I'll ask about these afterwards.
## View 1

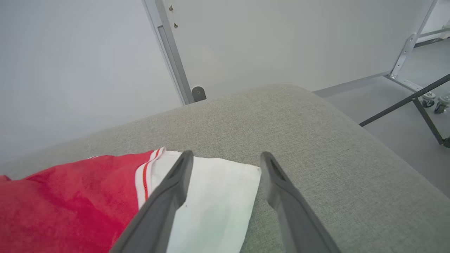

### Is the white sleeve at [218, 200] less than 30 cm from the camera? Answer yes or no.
yes

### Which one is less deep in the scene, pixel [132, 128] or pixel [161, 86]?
pixel [132, 128]

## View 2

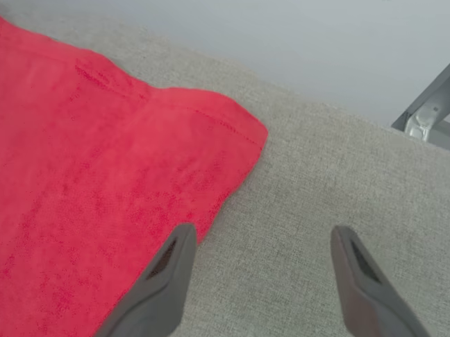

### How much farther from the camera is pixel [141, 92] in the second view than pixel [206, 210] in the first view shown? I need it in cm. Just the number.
6.9

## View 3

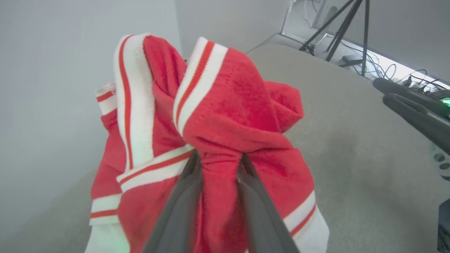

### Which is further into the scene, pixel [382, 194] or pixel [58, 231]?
pixel [382, 194]

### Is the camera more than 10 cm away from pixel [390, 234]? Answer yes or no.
yes

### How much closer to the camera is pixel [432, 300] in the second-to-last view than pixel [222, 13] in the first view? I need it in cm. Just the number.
24.0

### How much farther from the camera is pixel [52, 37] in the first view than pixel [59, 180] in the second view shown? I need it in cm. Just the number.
10.2

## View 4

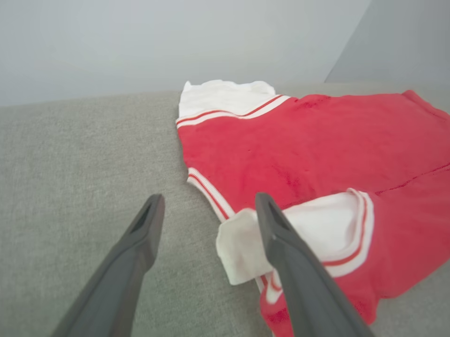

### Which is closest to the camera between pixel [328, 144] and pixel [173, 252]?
pixel [173, 252]

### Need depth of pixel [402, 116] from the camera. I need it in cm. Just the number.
36.4

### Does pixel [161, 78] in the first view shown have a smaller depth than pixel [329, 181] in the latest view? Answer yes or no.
no

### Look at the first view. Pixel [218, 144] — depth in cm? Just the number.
23.5

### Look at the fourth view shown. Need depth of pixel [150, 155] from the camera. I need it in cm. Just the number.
23.0

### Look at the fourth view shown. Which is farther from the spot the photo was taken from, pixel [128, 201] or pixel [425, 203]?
pixel [425, 203]

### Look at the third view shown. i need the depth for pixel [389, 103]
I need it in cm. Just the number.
19.2

